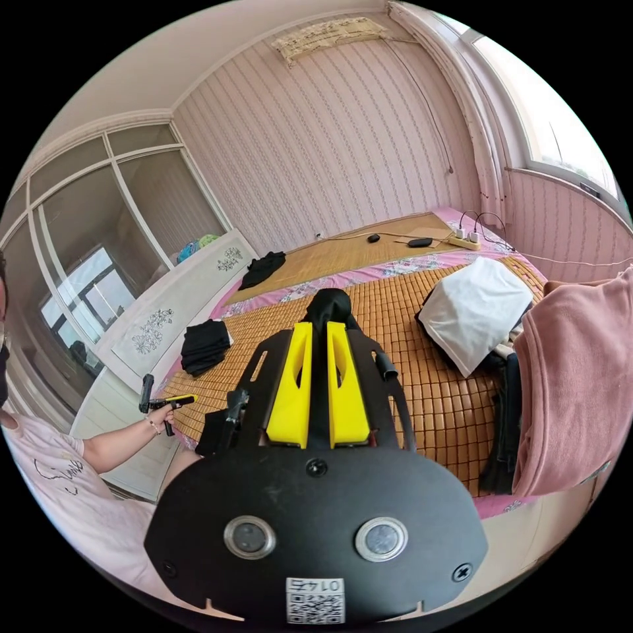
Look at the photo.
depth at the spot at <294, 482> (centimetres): 4.0
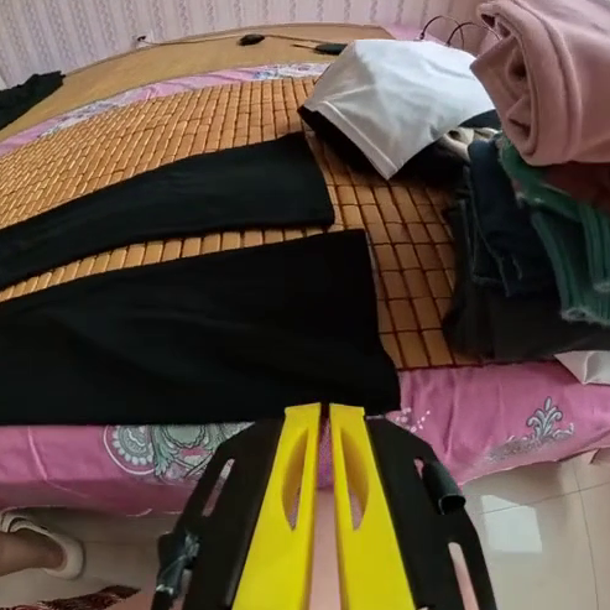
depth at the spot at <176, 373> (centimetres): 28.9
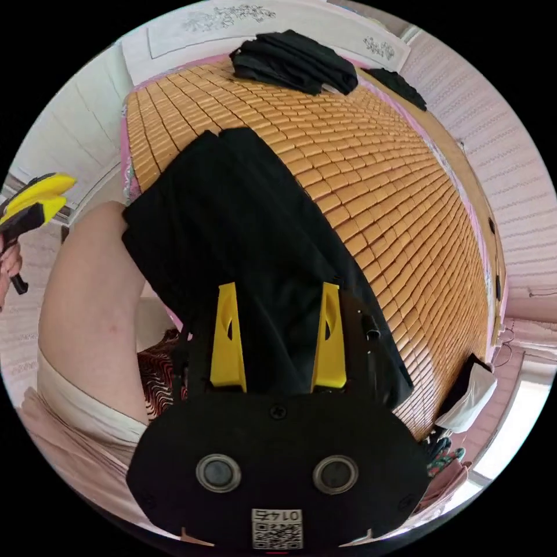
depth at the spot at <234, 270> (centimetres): 16.6
